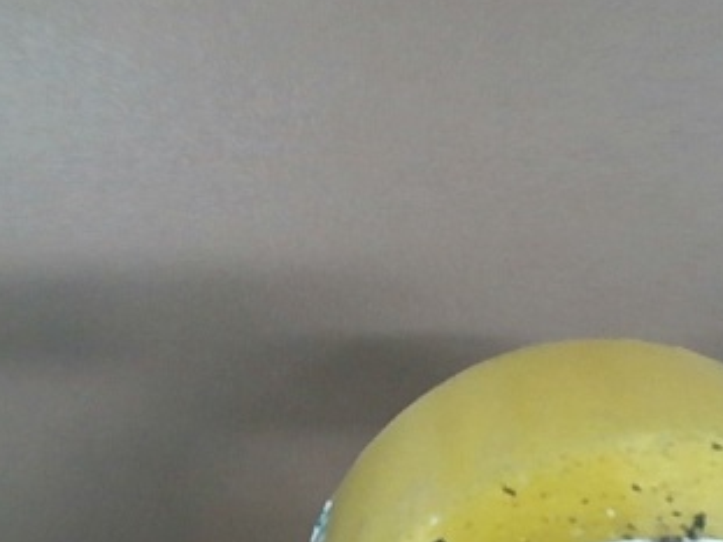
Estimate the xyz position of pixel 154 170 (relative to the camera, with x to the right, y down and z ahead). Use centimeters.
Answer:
(-6.3, -3.0, 28.4)

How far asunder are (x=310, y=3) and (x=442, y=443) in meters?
0.172

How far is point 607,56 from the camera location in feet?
0.840

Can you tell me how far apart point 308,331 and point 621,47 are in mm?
122

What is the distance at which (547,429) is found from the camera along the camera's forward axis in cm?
12.3

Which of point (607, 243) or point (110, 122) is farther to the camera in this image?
point (110, 122)

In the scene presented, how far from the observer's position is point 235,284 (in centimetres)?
28.1

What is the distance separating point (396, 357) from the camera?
0.270 meters

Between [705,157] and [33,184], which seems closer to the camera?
[705,157]

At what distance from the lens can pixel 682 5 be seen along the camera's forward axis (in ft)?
0.826

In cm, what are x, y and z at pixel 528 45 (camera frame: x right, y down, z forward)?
(4.8, -6.3, 26.0)

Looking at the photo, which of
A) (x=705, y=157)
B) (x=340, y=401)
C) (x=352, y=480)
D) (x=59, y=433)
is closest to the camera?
(x=352, y=480)

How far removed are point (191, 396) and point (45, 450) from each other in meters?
0.055

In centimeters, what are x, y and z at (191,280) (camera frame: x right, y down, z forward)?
(-5.2, 0.3, 28.4)

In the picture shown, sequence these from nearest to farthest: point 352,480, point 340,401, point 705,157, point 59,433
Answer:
point 352,480, point 705,157, point 340,401, point 59,433

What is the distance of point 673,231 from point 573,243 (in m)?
0.028

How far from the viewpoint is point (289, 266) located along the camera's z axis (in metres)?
0.278

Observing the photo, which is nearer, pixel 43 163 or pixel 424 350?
pixel 424 350

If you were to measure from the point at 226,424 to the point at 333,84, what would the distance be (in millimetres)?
109

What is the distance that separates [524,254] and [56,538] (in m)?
0.181

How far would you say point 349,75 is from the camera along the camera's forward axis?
271 millimetres

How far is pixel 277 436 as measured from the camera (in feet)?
0.916

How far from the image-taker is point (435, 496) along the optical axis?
0.121 metres
